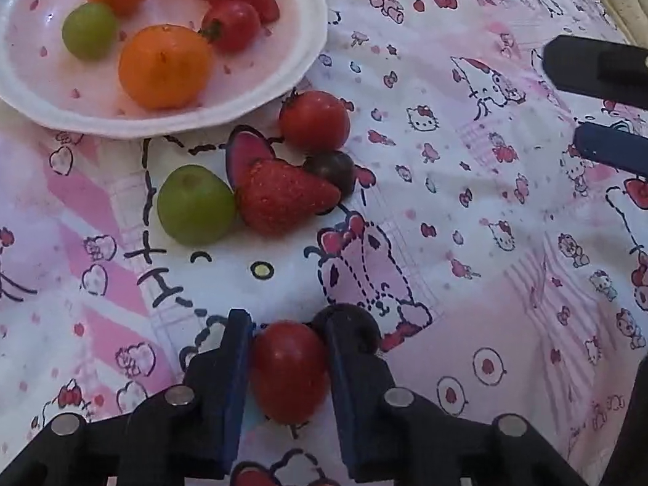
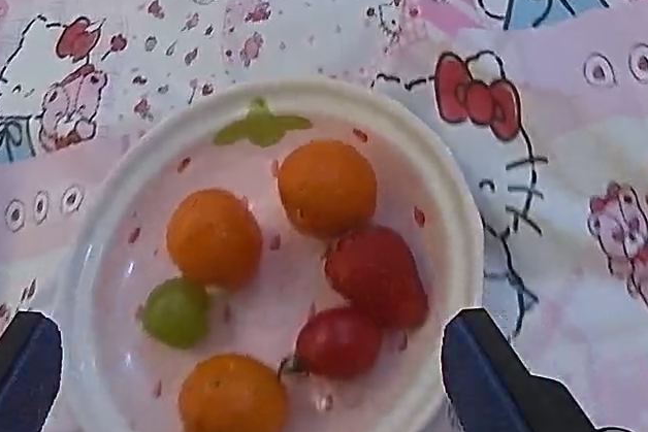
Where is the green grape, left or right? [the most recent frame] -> Left
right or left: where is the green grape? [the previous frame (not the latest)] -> Left
